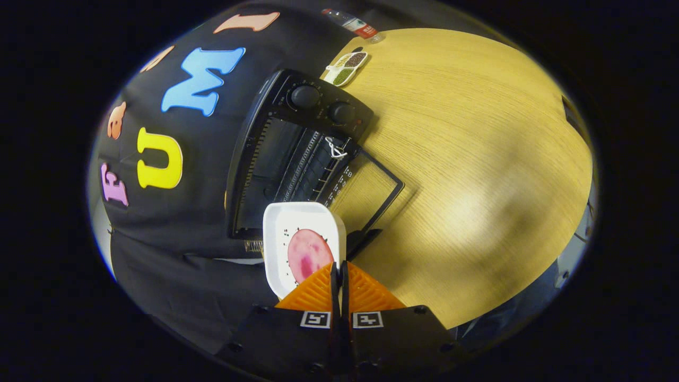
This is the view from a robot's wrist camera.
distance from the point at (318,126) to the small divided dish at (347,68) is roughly thirty-one centimetres
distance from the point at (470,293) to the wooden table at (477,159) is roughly twenty centimetres
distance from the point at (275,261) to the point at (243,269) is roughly seventy-nine centimetres
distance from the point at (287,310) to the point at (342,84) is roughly forty-nine centimetres
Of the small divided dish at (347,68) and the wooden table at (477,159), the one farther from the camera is the small divided dish.
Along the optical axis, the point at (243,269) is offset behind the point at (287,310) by seventy centimetres.
